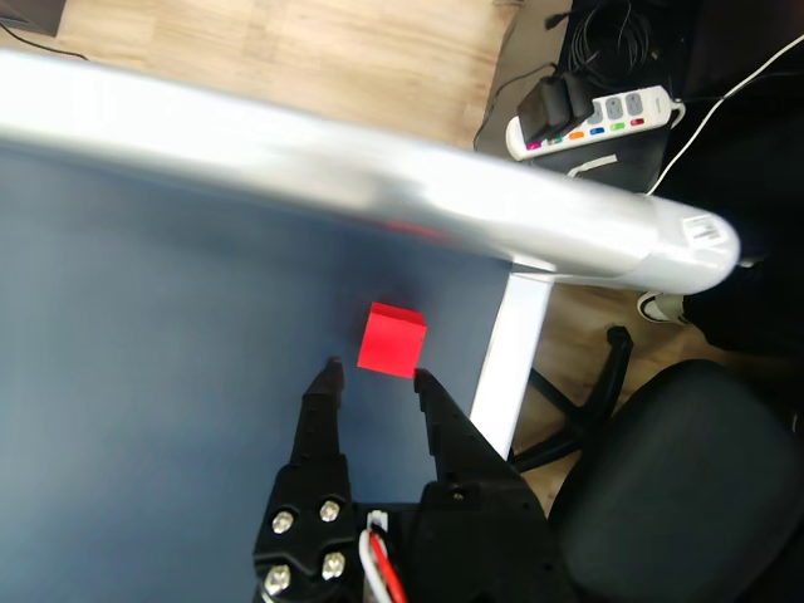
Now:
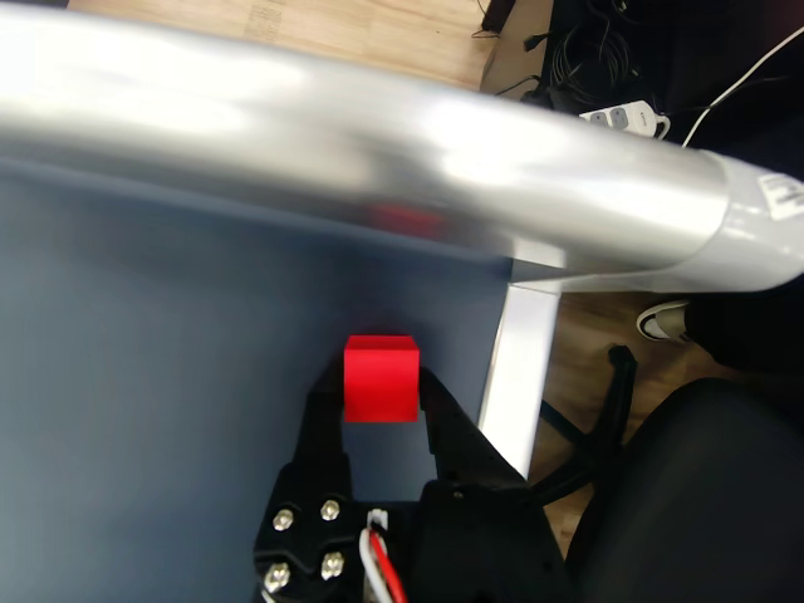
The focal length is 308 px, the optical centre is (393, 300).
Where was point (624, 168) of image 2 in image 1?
[585, 210]
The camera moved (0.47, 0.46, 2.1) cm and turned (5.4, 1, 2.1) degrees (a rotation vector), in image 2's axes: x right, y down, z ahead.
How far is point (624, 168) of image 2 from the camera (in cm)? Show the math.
Same point in image 1: (585, 210)
Lens distortion: small
Without the rotation = (585, 210) rotated by (-5.4, -1, -2.1) degrees = (570, 235)
Shift in y = 235 − 168 = 67 px
Pixels from centre = 235 − 300 = -65 px
Depth = (focal length × move down − pixels from centre × move ahead) ÷ shift = (308 × 0.46 − (-65) × 2.1) ÷ 67 = (141.68 − (-136.5)) ÷ 67 = 278.18 ÷ 67 = 4.2 cm
